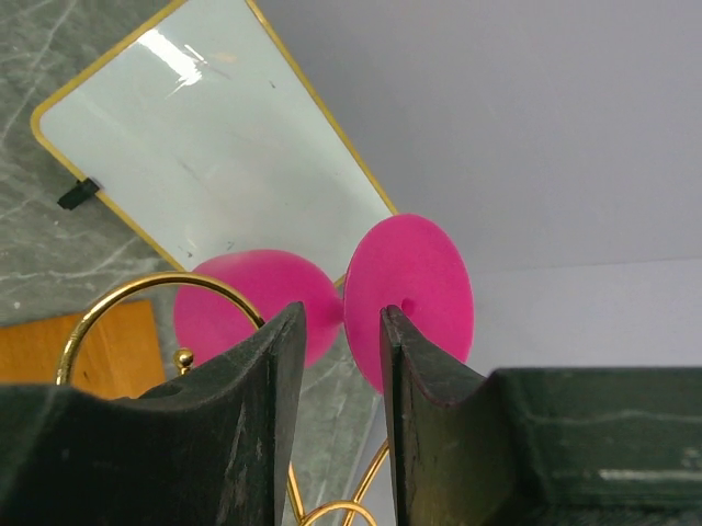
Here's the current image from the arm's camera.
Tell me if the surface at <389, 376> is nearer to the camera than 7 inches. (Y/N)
Y
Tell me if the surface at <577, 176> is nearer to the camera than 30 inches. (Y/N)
Y
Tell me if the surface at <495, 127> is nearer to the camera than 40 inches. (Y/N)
Y
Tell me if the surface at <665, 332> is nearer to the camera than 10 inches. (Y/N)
N
